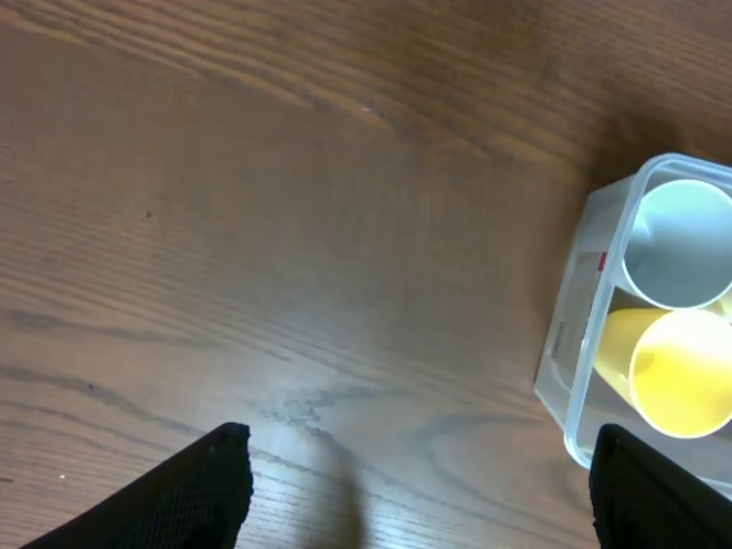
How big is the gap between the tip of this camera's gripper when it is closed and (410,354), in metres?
0.274

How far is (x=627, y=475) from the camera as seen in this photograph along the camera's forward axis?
2.98 inches

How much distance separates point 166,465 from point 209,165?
312mm

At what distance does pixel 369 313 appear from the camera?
0.365 metres

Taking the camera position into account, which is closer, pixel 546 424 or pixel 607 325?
pixel 607 325

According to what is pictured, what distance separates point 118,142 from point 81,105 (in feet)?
0.113

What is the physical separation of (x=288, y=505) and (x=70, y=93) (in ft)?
1.088

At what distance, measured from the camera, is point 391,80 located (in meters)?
0.353

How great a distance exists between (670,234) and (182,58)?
0.359m

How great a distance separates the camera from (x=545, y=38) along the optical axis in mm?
348

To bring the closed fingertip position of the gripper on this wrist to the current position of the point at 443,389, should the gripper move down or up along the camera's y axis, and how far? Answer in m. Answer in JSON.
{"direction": "down", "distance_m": 0.053}

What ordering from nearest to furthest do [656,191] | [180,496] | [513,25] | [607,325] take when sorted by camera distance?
[180,496] < [656,191] < [607,325] < [513,25]

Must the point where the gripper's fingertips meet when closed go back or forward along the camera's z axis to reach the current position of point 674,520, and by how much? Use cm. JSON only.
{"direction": "back", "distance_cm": 3.3}

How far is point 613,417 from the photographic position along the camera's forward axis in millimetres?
365

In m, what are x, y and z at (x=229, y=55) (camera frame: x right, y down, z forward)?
(-0.094, -0.153, 0.355)

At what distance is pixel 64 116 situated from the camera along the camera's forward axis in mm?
361

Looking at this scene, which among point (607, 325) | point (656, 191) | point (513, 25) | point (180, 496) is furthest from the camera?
point (513, 25)

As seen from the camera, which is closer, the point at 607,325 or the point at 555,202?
the point at 607,325

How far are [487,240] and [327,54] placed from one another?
175 mm

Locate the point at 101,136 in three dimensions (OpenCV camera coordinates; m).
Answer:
(-0.182, -0.096, 0.361)

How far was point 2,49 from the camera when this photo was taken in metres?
0.359

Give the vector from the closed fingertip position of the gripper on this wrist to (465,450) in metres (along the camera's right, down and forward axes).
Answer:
(0.068, 0.100, 0.276)

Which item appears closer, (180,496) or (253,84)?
(180,496)

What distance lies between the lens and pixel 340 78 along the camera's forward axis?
1.161 ft

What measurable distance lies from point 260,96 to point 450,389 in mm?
252

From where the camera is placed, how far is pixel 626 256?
34.4 cm

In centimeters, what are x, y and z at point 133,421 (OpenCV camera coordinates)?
(-16.7, 10.7, 37.5)
